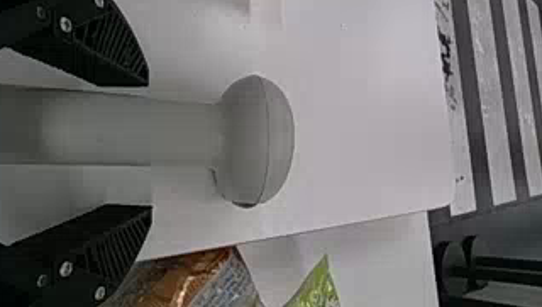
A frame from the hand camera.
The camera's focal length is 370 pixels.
(1) is the camera less than 410 cm away from the spot at 486,117
Solution: Yes
(2) Tell me the distance from the viewpoint to the spot at 278,66.
Solution: That's 28.3 cm.
(3) Estimate depth: the spot at 365,290.
Solution: The depth is 40.3 cm.
(4) how far apart the spot at 365,290 and the spot at 486,117
Solution: Roughly 286.3 cm in a straight line.
(5) The spot at 383,90 — depth?
Solution: The depth is 37.8 cm.
